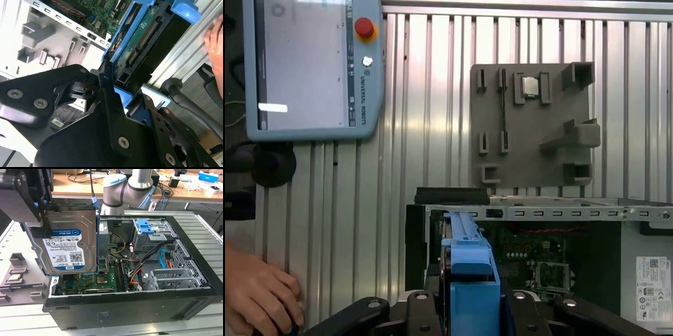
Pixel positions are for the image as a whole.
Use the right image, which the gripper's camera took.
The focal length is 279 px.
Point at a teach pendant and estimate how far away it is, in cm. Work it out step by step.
Position in the image: (309, 66)
Opposite edges: (244, 71), (383, 68)
Apparent span = √((383 − 244)² + (71 − 68)²) = 139 px
Real span ≈ 23.2 cm
Distance from the camera = focal length × real span ÷ apparent span = 279 × 23.2 ÷ 139 = 46.6 cm
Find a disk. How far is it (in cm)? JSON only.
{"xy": [469, 270], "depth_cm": 12.0}
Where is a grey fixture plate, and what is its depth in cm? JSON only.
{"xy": [531, 161], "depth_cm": 48.5}
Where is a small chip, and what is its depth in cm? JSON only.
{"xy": [529, 86], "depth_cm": 47.8}
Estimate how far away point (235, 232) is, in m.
0.667
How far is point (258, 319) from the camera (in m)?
0.402
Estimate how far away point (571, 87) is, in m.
0.489
